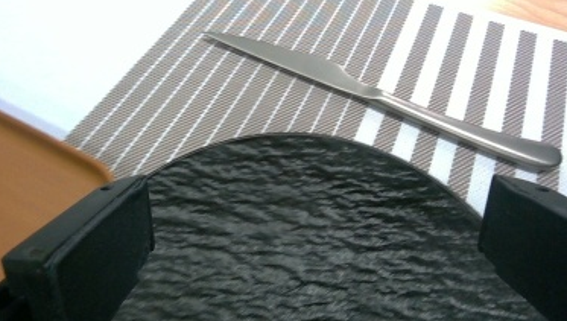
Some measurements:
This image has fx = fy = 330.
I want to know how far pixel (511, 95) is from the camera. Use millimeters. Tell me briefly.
It's roughly 212 mm from the lens.
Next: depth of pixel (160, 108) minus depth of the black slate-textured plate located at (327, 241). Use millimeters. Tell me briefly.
About 52 mm further away.
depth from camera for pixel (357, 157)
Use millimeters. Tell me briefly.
Around 162 mm.
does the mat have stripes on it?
Yes, it's striped.
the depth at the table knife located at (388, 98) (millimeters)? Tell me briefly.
Maybe 203 mm.
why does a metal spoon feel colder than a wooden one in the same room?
Metal conducts heat away from your hand faster than wood does, so it feels colder at the same temperature.
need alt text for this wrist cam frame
A metal knife lies on a striped placemat beyond a dark, ripple-textured round surface, with black gripper fingers at the lower edges.
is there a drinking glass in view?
No, there's no drinking glass in view.
